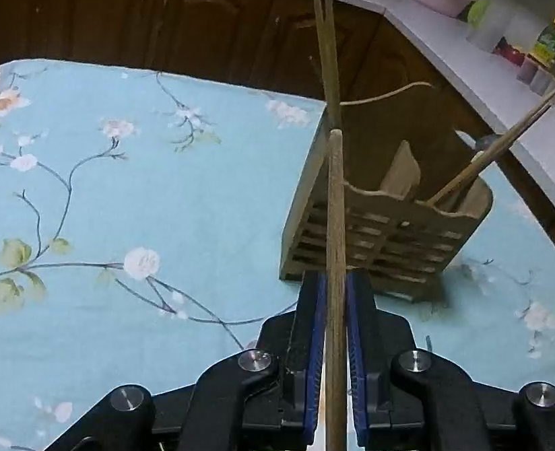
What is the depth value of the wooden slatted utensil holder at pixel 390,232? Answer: 328 mm.
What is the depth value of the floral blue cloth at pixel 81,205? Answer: 364 mm.
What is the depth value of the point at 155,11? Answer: 1117 mm.
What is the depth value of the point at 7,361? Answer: 242 mm.
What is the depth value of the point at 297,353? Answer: 93 mm.
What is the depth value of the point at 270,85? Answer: 1367 mm.
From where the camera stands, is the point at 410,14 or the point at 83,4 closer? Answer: The point at 83,4.
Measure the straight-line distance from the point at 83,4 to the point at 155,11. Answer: 239 mm.
